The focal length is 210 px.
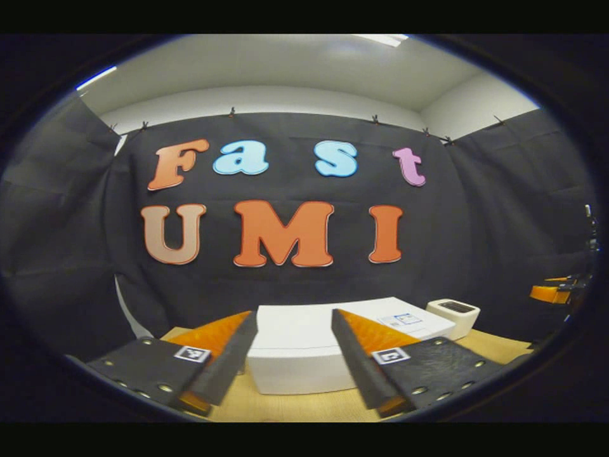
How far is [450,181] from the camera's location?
94.9 cm

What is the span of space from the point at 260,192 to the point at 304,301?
0.524m

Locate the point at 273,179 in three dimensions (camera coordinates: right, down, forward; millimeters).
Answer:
(-125, -228, 794)

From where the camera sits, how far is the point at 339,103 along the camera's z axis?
1.379m

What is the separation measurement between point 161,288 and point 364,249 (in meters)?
0.882

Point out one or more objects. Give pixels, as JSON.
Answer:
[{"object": "microwave oven", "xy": [321, 346]}]

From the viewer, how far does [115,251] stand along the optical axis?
645mm

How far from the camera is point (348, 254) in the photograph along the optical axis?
2.615 ft

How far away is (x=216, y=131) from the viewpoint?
798mm

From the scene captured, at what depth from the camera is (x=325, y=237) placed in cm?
78.4

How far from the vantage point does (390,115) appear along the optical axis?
1477mm

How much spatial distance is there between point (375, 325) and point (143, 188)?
1019mm

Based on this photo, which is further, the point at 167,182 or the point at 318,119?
the point at 318,119

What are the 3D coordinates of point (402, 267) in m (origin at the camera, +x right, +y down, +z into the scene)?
(0.452, 0.199, 0.838)

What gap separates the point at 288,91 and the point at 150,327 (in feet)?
6.714

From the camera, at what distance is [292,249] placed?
0.761 m

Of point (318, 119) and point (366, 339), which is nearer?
point (366, 339)

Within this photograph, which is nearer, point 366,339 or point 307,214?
point 366,339
